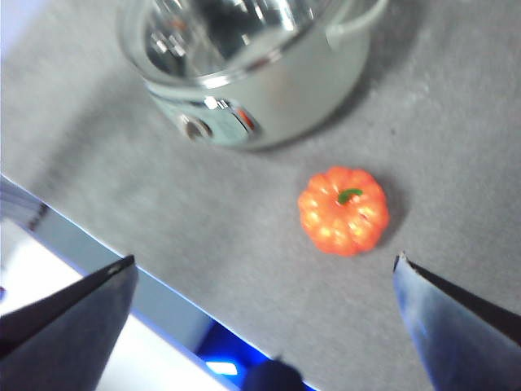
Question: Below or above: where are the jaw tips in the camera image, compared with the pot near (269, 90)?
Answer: below

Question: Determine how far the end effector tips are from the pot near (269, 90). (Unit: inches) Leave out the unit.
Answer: 9

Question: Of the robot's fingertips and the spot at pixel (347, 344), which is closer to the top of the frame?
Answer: the robot's fingertips

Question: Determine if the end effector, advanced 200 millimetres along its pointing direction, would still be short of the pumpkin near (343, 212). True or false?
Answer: false

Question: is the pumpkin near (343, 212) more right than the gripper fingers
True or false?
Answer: true

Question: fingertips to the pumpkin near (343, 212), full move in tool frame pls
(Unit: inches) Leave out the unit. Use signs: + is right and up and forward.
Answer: [3, -2, 7]

